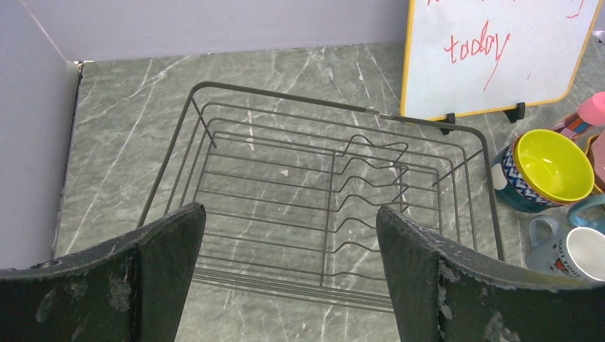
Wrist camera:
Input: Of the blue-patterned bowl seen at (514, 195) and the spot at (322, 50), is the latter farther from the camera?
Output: Yes.
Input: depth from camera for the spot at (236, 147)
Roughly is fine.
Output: 50 cm.
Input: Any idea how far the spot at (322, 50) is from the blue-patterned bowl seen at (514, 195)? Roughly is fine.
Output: 43 cm.
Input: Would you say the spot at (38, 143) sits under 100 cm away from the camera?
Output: Yes.
